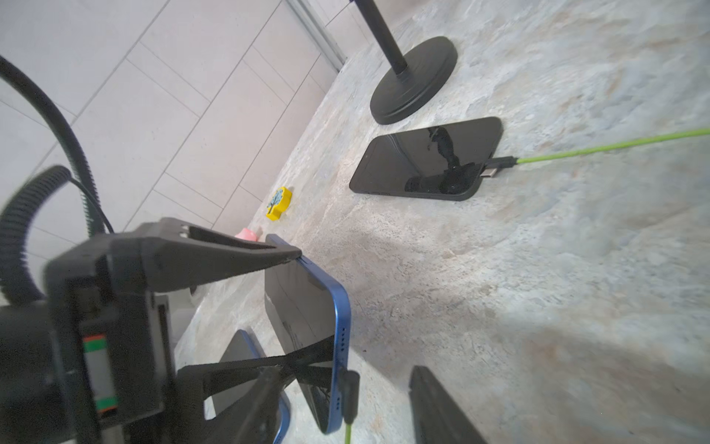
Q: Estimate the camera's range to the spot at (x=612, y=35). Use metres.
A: about 0.171 metres
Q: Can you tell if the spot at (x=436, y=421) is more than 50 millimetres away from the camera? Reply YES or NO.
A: YES
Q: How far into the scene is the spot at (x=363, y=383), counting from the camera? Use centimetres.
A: about 17.5 centimetres
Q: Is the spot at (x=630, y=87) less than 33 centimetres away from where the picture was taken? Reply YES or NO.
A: YES
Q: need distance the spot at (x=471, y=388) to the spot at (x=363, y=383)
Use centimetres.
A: about 7.2 centimetres
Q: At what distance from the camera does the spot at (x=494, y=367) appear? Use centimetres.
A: about 13.0 centimetres
